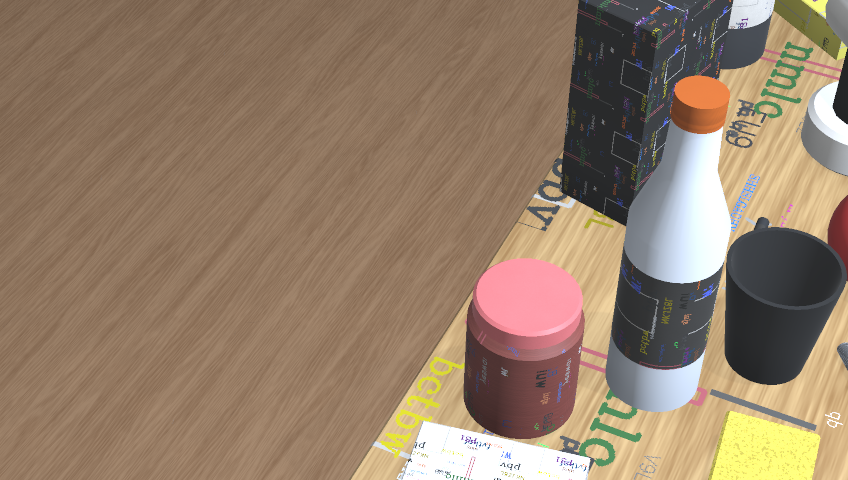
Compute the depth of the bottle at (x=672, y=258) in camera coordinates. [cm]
84.0 centimetres.
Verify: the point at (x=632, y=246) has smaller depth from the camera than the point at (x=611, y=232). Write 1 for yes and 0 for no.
1
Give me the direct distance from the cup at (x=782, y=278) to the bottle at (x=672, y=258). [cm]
15.0 centimetres.
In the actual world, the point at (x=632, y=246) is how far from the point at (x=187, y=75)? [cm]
175.5 centimetres.
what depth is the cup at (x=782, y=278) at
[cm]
95.7 centimetres.
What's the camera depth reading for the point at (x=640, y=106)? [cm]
98.4 centimetres.
